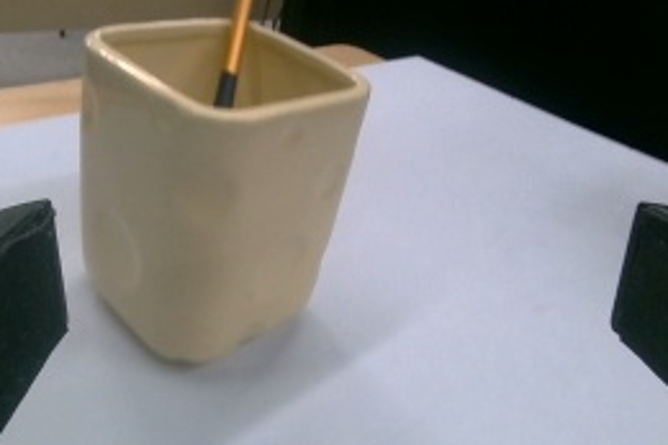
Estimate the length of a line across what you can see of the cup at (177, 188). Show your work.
Actual size ≈ 9.9 cm
Edges: (82, 182), (340, 199)
Size in pixels = √((340 − 82)² + (199 − 182)²) = 259 px
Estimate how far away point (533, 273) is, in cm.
32.5
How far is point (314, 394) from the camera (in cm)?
22.4
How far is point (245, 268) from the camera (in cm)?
19.9
